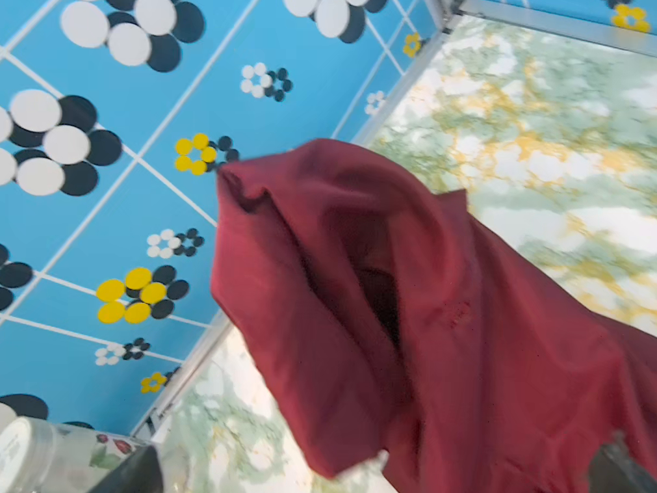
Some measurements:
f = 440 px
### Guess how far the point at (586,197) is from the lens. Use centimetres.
That's 35.7 cm.

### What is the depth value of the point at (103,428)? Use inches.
The depth is 24.5 in.

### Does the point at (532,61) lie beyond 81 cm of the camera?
no

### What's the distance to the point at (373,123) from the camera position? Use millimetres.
Its depth is about 576 mm.

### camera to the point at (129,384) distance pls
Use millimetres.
Around 612 mm.

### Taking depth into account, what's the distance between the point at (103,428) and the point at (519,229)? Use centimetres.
The distance is about 57.8 cm.

